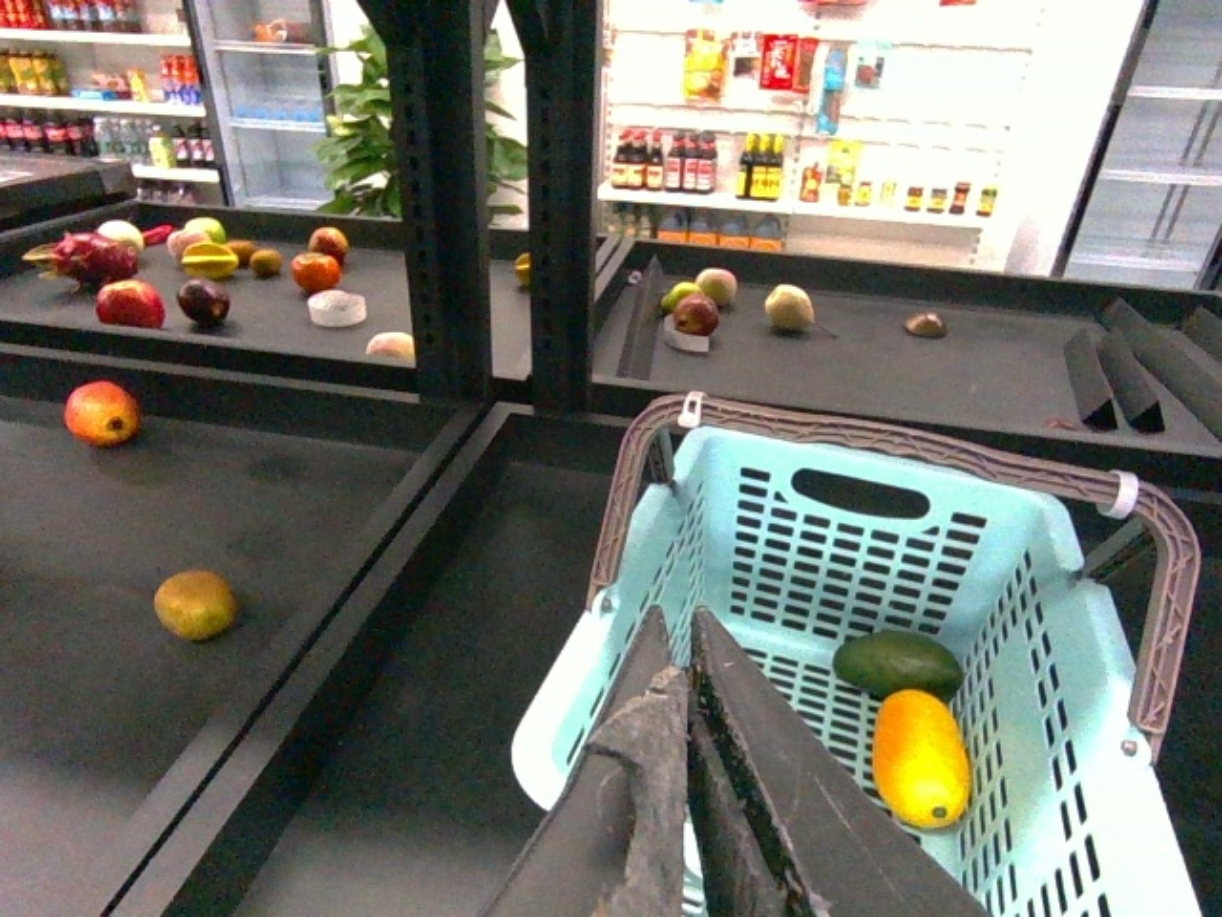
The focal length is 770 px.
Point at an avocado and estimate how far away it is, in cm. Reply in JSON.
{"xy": [898, 661], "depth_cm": 60.3}
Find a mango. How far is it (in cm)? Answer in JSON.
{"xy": [919, 757], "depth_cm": 51.7}
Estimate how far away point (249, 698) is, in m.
0.549
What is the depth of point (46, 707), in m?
0.614
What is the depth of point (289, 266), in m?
1.657
